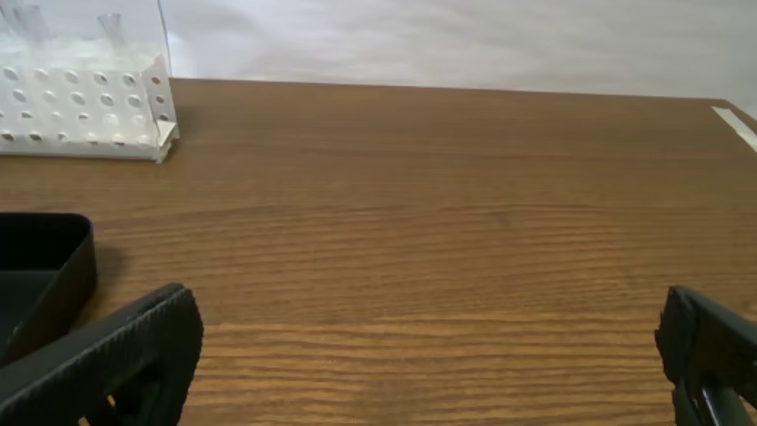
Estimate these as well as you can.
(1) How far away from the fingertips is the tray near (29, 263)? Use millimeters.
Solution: 339 mm
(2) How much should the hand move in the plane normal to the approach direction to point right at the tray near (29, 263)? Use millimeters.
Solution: left: 265 mm, down: 129 mm
